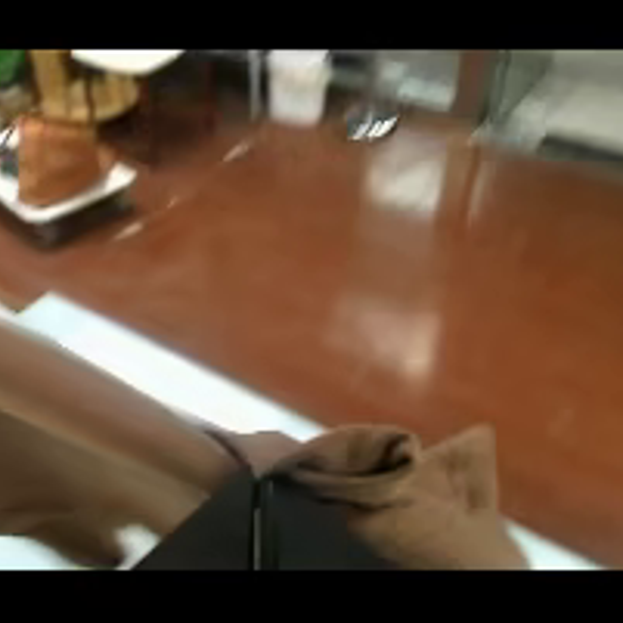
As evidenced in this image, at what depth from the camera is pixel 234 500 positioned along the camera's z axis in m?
0.164

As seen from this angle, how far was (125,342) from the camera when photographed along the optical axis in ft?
3.237

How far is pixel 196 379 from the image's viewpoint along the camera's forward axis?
3.071ft

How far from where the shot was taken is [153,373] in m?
0.944

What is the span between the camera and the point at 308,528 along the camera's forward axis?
0.489 feet

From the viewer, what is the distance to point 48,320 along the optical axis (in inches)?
39.94

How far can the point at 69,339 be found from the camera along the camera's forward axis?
3.242ft

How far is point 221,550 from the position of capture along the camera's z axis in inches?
5.35
